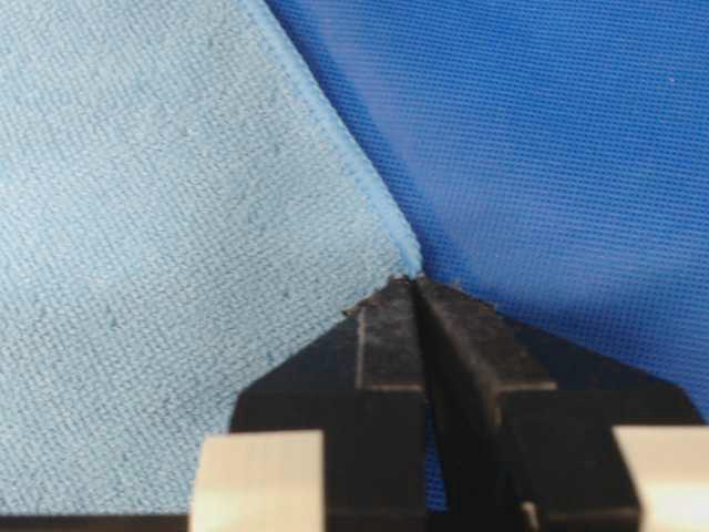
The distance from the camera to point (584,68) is 0.155 metres.
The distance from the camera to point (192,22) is 0.170 metres.
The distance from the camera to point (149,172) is 0.166 metres.
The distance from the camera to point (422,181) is 0.158 metres.
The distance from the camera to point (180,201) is 0.165 metres.
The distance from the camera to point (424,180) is 0.158 metres.
